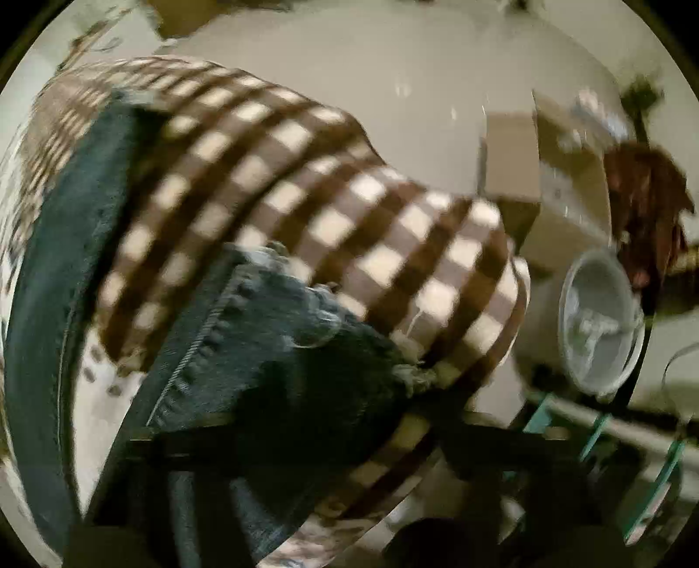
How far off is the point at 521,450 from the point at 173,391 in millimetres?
116

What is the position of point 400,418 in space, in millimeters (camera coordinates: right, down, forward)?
(20, 45, 88)

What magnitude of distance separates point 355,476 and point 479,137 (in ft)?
1.897

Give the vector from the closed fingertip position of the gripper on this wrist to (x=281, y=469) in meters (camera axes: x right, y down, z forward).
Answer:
(-0.024, 0.024, -0.053)

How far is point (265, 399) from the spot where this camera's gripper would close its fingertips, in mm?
56

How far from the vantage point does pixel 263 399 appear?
0.081 meters

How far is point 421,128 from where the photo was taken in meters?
0.425

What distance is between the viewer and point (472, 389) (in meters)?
0.090

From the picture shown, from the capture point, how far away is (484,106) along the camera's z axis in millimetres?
424

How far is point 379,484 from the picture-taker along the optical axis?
0.283 ft

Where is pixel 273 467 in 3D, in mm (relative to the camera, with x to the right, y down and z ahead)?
(-25, 59, 75)

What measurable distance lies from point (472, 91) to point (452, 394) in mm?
649

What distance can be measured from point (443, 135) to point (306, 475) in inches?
21.50

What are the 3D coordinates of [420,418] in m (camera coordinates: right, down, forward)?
(0.026, 0.044, 0.085)

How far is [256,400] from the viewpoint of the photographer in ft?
0.264

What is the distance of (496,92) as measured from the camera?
42.7 cm

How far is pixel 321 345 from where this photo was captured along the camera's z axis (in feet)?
0.278

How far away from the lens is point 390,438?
87mm

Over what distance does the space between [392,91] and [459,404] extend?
1.892 ft

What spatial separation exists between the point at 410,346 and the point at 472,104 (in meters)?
0.603
